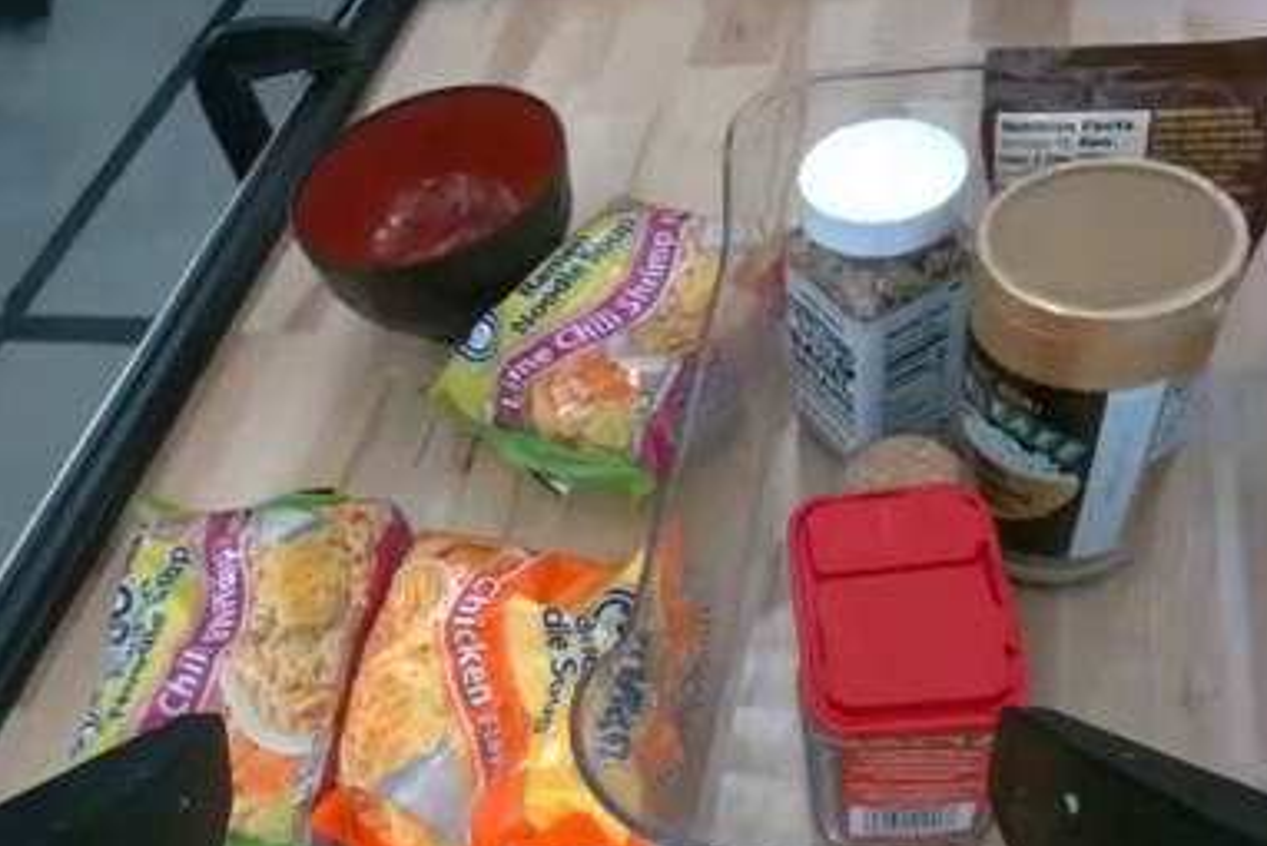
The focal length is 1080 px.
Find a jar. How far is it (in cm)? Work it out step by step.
Pixel: (1109, 250)
Edges: (969, 325), (1190, 406)
Apparent span = sqrt((1190 - 969)^2 + (406 - 325)^2) = 235 px
True span: about 5.9 cm
Distance = focal length * true span / apparent span = 1080 * 5.9 / 235 = 27.1 cm
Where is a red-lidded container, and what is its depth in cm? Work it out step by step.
Pixel: (910, 645)
Edges: (799, 681), (1024, 658)
Apparent span = sqrt((1024 - 799)^2 + (681 - 658)^2) = 226 px
True span: about 4.8 cm
Distance = focal length * true span / apparent span = 1080 * 4.8 / 226 = 22.9 cm
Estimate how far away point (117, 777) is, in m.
0.087
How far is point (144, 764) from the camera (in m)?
0.089
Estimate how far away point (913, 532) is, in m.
0.256
